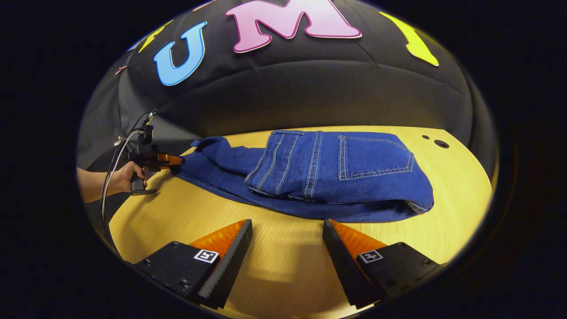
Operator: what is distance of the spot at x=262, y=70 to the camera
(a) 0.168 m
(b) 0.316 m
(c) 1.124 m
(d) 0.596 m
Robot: b
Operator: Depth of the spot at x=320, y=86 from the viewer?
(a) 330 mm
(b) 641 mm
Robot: a
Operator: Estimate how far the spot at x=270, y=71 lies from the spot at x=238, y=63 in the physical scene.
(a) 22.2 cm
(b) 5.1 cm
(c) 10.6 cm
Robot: c
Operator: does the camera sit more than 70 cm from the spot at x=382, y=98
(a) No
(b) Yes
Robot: a
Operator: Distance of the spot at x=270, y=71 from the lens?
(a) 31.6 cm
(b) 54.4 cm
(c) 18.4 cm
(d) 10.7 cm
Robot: a
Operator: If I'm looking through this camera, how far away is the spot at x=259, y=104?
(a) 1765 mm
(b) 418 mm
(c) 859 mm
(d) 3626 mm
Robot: b
